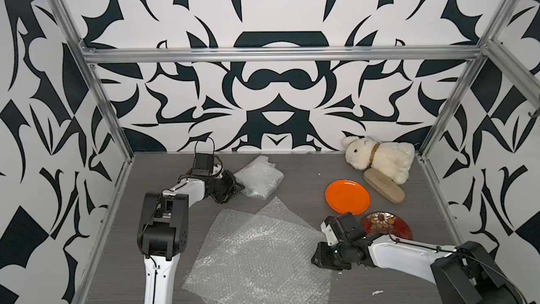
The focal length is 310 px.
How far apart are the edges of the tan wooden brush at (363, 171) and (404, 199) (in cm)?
16.9
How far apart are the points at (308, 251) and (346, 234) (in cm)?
22.9
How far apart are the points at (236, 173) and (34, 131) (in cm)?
59.0
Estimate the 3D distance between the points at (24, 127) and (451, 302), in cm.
94.6
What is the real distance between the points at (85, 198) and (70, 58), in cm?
42.4
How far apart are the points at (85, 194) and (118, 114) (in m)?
0.321
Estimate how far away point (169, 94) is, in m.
1.069
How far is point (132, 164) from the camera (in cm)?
121.6
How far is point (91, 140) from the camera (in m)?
1.034
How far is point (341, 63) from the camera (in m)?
0.994
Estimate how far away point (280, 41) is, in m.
0.944
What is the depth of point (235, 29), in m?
0.898
